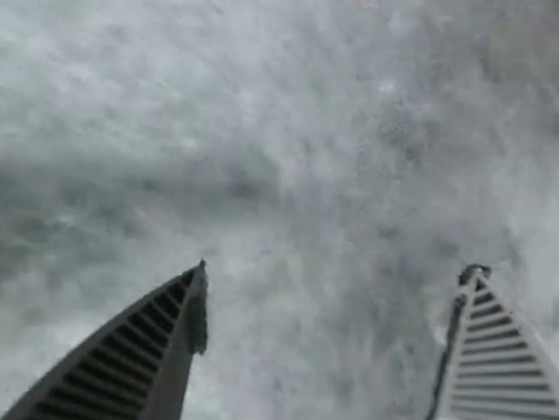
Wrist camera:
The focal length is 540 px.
the spot at [52, 62] distance to camera - 16 centimetres
the spot at [300, 258] distance from viewpoint - 17 centimetres
distance camera to the spot at [251, 204] - 17 centimetres
camera-to-spot at [325, 127] distance - 18 centimetres
true distance the spot at [210, 156] to the spot at [251, 204] - 2 centimetres
